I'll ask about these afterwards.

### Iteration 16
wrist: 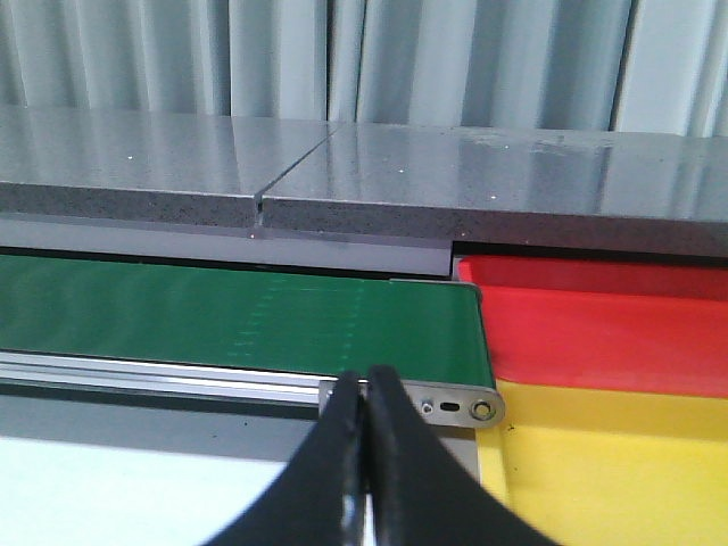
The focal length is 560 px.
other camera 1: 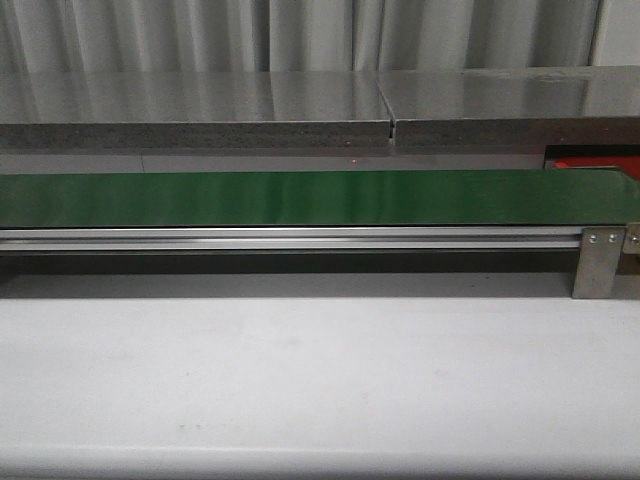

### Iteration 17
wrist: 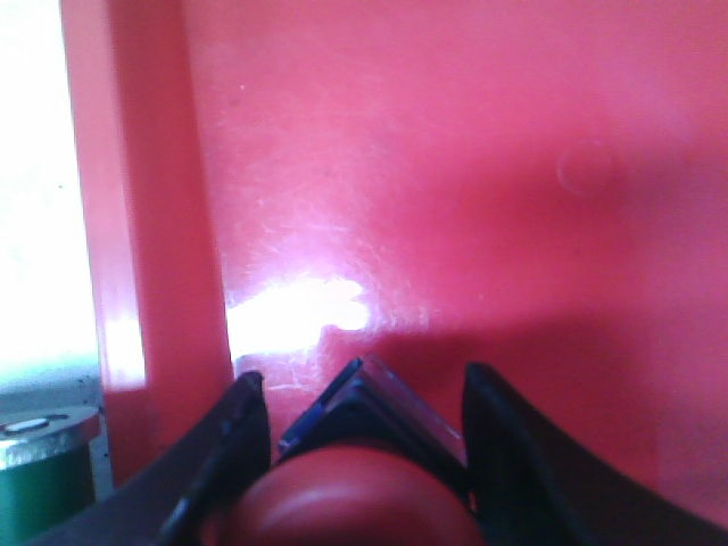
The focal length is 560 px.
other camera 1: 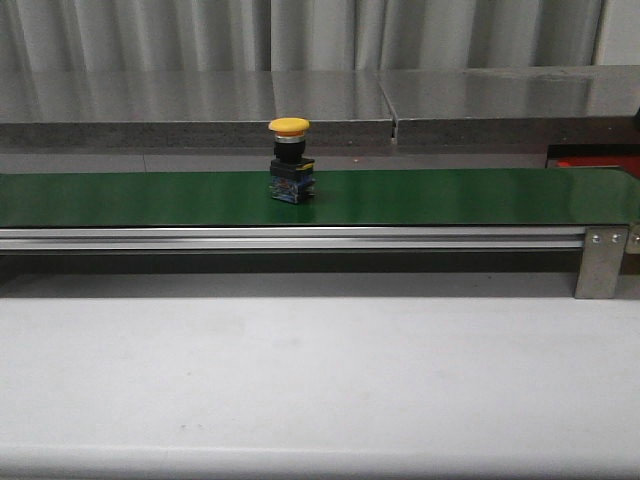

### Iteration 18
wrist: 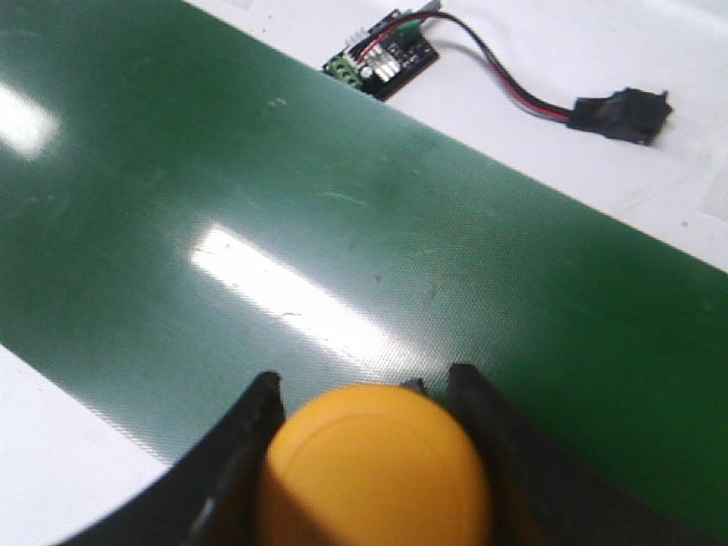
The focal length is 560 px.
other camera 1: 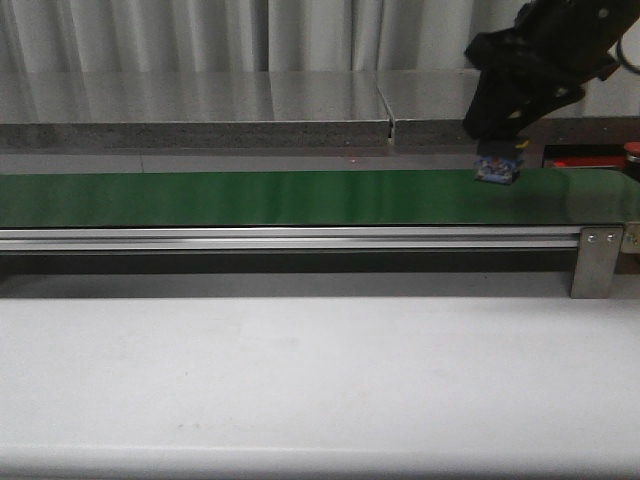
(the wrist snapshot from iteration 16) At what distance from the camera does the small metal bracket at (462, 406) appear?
34.2 cm.
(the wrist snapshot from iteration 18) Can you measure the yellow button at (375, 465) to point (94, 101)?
19.3 cm.
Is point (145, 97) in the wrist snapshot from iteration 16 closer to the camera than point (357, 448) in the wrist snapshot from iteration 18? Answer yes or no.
No.
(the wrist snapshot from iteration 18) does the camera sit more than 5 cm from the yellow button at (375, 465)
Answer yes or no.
Yes.
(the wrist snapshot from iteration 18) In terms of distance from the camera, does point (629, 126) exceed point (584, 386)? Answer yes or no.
Yes.
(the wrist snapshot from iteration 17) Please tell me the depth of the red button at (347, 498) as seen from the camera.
8.7 cm.
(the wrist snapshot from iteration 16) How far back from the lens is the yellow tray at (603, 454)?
38.4 cm.
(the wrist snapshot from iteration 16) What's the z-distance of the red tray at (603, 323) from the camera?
56.1 cm.
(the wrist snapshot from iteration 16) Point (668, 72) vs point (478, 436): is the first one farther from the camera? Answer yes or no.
Yes.
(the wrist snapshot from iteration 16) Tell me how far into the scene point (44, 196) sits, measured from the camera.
66.0 cm.
